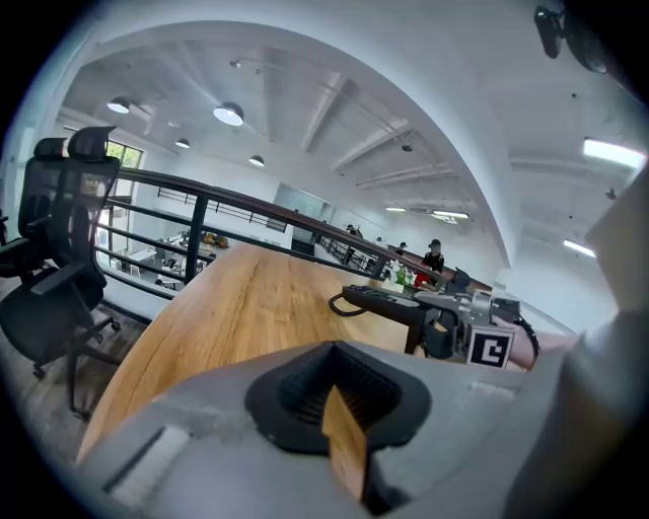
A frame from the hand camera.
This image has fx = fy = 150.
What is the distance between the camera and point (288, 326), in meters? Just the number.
0.304
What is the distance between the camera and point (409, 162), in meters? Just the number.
3.178
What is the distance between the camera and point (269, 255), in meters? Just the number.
0.685
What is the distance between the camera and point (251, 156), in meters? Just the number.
4.050
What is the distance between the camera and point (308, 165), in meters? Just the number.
4.817
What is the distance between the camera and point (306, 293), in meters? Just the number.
0.479
